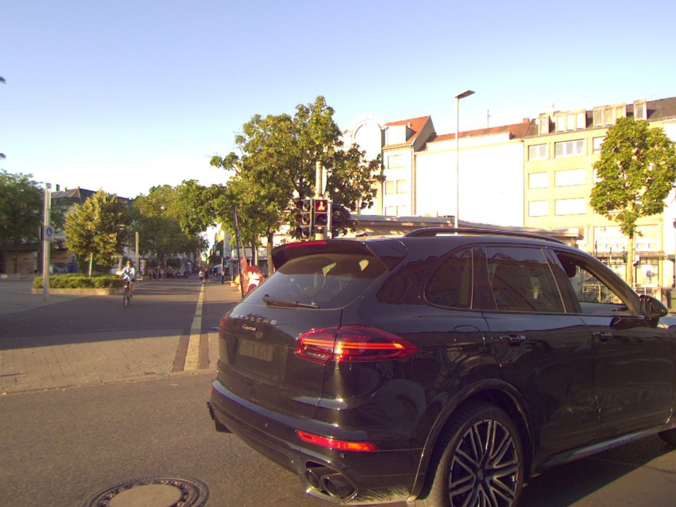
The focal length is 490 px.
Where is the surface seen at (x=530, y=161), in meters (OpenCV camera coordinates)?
(22.36, -10.27, 59.01)

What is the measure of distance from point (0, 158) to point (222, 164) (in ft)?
51.5

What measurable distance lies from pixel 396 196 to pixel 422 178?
4.08 m

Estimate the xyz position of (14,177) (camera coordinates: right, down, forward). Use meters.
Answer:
(-38.16, -8.70, 55.33)

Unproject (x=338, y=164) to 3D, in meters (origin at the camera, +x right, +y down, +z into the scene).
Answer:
(0.02, -3.40, 19.49)

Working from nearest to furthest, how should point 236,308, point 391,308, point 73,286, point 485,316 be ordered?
1. point 236,308
2. point 391,308
3. point 485,316
4. point 73,286

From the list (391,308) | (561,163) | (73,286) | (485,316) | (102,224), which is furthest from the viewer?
(561,163)

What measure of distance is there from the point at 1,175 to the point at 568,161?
68397mm

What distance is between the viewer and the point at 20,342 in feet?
31.5

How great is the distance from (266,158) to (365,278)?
16006 mm

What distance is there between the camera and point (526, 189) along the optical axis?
59.2 m

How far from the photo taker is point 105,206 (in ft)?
99.6

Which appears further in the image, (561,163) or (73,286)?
(561,163)

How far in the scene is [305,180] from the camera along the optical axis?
18234mm

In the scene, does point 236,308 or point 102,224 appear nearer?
point 236,308

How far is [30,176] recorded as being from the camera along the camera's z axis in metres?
56.8

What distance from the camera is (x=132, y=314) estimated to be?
17035mm

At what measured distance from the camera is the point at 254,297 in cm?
253

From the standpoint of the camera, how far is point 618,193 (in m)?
19.4

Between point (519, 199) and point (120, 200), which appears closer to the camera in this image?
point (120, 200)

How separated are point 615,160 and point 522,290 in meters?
18.6

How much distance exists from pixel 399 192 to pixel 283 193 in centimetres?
4962

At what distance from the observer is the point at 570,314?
3531 mm
